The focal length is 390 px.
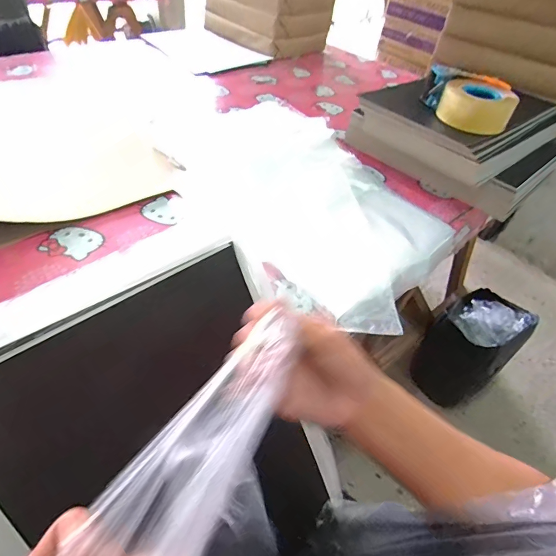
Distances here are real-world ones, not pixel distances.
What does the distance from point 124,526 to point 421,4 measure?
2144 mm

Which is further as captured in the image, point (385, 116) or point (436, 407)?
point (436, 407)

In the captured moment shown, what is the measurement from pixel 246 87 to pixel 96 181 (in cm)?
59.8

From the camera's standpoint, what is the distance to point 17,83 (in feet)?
3.14

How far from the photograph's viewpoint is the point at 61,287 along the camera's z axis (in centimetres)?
32.1

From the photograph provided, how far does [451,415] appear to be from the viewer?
137.3 cm

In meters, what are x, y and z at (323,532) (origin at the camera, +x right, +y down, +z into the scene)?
(0.055, 0.308, 0.471)

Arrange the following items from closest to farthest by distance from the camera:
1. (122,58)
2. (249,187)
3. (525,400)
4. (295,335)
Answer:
(295,335) → (249,187) → (122,58) → (525,400)

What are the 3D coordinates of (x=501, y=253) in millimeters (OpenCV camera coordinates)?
(1087, -119, 1925)

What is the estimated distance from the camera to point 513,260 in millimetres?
1940

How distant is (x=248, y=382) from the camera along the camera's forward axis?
23.4 centimetres

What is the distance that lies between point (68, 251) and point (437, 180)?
0.66 m

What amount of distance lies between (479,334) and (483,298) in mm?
130

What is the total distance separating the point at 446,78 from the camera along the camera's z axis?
28.42 inches

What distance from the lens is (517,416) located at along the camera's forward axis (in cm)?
139.0

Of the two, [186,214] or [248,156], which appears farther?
[248,156]

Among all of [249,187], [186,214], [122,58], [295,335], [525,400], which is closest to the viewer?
[295,335]

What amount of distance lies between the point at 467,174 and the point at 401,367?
913 mm

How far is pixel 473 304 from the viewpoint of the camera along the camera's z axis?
4.195 ft

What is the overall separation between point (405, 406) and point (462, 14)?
1.00 m

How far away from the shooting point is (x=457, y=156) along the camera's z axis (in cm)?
68.2

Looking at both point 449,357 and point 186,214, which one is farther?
point 449,357

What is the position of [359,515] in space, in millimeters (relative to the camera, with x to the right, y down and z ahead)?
(92, 265, 435)
